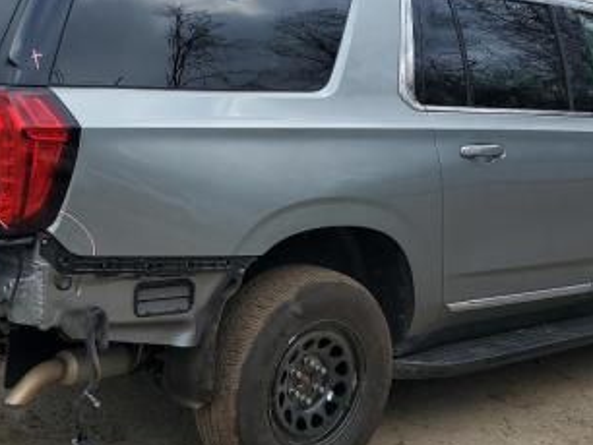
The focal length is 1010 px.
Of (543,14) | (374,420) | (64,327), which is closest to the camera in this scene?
(64,327)

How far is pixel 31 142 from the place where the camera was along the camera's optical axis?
3.05m

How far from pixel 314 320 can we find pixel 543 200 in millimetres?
1416

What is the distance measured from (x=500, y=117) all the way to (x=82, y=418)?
7.42ft

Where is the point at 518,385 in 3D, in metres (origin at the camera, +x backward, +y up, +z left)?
(-5.27, -0.85, -1.16)

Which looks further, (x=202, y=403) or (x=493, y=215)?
(x=493, y=215)

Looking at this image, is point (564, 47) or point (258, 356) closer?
point (258, 356)

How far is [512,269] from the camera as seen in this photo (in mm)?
4507

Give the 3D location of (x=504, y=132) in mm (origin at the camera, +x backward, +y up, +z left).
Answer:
(-4412, 396, -914)

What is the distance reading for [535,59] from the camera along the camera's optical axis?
4.74 metres

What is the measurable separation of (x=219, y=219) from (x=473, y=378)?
2445 mm

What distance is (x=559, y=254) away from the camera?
471 centimetres

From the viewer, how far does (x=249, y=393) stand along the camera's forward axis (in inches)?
142

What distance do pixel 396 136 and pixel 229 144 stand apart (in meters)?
0.82

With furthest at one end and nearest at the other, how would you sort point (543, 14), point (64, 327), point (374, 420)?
point (543, 14)
point (374, 420)
point (64, 327)

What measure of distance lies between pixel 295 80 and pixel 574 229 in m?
1.74

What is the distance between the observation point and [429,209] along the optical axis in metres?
4.11

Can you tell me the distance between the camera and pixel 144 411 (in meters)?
4.70

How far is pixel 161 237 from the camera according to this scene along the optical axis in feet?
10.9

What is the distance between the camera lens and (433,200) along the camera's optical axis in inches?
162

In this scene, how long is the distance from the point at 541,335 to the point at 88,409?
7.64ft

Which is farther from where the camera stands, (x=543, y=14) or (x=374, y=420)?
(x=543, y=14)

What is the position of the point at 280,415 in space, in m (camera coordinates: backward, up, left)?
(-3.75, -0.72, 0.06)
